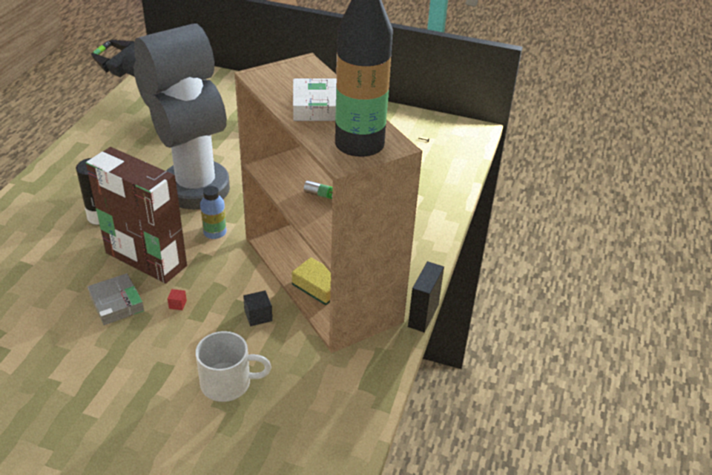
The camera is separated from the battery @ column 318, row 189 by 1.41 m.
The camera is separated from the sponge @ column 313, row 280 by 1.47 m.
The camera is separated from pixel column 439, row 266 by 1.43 m.
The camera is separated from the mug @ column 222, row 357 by 1.36 m.
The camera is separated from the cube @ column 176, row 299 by 1.45 m.
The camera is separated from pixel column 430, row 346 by 2.55 m.
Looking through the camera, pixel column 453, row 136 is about 1.93 m away.
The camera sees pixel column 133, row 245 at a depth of 1.50 m.
